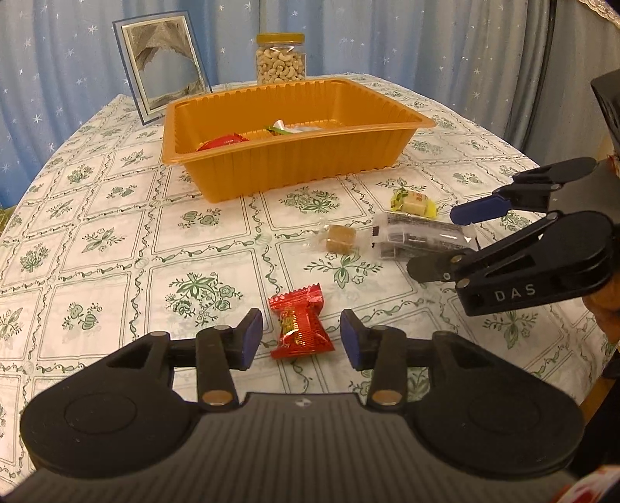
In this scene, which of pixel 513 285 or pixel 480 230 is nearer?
pixel 513 285

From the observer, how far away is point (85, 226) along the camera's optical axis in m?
0.24

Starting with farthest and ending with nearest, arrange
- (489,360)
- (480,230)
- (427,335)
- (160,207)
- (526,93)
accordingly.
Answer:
(526,93) → (160,207) → (480,230) → (427,335) → (489,360)

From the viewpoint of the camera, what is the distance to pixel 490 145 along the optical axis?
387mm

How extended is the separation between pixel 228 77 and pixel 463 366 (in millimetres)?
822

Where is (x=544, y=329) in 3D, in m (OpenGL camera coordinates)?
(0.180, -0.063, -0.151)

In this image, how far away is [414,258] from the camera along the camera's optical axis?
0.608ft

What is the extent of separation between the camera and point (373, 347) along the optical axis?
9.4cm

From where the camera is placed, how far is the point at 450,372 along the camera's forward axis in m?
0.07

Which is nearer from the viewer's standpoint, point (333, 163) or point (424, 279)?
point (424, 279)

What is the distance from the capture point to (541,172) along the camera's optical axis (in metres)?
0.16

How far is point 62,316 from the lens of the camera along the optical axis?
16.1 cm

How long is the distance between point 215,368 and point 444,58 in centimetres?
108.9

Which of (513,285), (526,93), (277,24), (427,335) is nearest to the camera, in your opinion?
(513,285)

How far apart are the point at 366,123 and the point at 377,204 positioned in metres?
0.16

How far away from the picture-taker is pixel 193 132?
1.154 feet

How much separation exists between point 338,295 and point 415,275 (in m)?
0.06

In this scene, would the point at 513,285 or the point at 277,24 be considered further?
the point at 277,24

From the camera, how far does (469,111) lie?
1060 mm

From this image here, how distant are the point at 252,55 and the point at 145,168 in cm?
54.2

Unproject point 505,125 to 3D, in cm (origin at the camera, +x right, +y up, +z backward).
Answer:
(94.2, 55.3, -101.0)

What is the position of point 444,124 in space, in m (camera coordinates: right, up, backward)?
(0.248, 0.210, -0.433)

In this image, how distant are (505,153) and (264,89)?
0.39 metres
